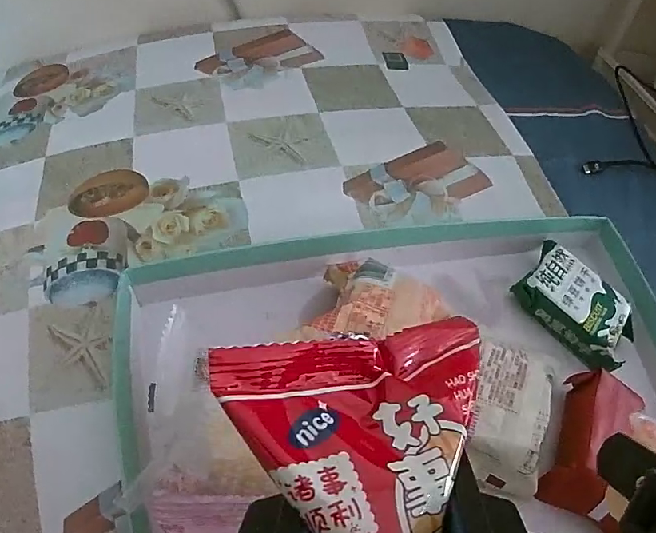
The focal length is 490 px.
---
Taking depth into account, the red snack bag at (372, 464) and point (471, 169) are 28.5 cm apart.
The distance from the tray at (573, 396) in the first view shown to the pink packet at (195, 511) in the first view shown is 18.7 cm.
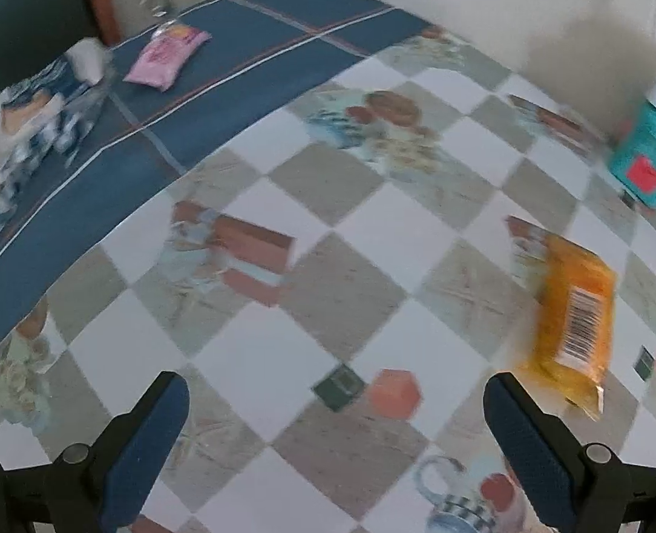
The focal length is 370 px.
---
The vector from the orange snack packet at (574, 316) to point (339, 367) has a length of 14.2 cm.
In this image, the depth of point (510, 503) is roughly 16.8 cm.
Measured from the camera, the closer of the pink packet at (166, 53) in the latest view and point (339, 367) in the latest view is point (339, 367) in the latest view.
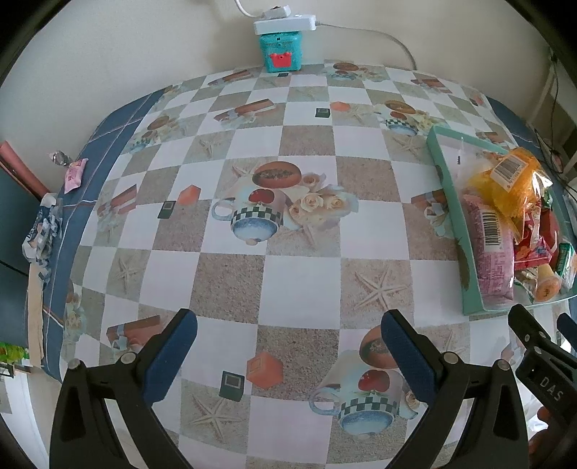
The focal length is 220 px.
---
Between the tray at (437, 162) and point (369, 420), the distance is 27.7 cm.
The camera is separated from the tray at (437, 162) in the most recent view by 20.6 cm.
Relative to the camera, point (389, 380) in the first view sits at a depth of 8.4 cm.
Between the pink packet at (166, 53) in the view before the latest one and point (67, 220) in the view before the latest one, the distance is 18.4 cm.
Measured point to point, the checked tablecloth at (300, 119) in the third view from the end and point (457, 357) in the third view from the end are 28.3 cm apart.
